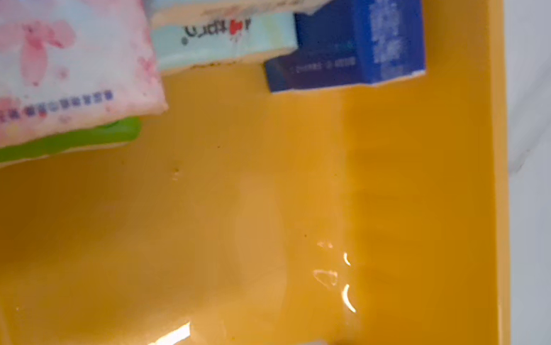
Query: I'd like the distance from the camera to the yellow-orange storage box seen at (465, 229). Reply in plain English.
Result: Relative to the camera, the yellow-orange storage box seen at (465, 229) sits at a depth of 14.9cm.
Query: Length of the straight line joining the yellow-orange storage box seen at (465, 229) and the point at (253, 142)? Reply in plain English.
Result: In the real scene, the yellow-orange storage box seen at (465, 229) and the point at (253, 142) are separated by 7.1cm, point to point.
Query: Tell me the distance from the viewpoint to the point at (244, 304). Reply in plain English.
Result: The distance between the lens and the point at (244, 304) is 17.4cm.
